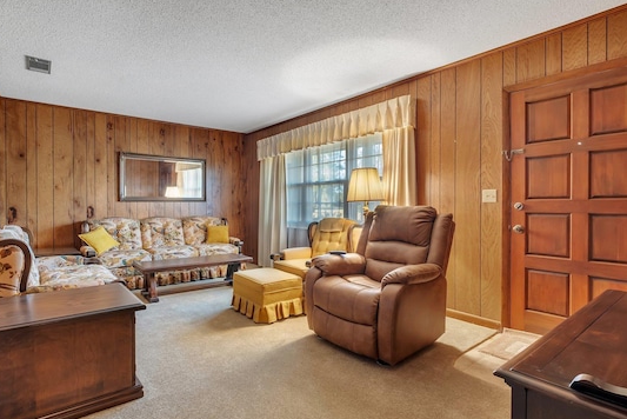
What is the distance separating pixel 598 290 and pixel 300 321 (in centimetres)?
232

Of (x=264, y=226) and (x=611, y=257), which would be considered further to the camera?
(x=264, y=226)

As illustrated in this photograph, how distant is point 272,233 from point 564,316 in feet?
12.7

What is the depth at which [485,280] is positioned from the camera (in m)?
3.14

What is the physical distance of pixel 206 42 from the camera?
281cm

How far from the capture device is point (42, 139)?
4496mm

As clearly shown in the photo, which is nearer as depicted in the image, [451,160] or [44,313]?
[44,313]

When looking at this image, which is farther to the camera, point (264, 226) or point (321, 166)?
point (264, 226)

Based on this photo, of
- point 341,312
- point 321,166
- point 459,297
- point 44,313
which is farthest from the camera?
point 321,166

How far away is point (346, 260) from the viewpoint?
2884 millimetres

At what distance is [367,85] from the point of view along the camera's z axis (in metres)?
3.87

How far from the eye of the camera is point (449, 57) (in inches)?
124

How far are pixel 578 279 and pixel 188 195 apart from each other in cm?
520

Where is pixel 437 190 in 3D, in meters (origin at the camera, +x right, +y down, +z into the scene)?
(1.23, -0.19, 3.50)

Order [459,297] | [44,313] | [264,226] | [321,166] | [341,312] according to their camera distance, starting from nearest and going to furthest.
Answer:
[44,313] → [341,312] → [459,297] → [321,166] → [264,226]

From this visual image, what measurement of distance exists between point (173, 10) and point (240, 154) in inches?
162

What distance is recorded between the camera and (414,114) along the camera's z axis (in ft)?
11.9

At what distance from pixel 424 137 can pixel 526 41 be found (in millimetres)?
1128

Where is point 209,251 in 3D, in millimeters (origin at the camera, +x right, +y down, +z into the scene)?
(-1498, 601, 4928)

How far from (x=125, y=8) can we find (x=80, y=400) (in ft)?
7.94

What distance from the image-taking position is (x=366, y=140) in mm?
4207

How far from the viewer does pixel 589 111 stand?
2602 millimetres

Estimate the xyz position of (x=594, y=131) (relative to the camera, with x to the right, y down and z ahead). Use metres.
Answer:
(2.04, -0.57, 2.58)
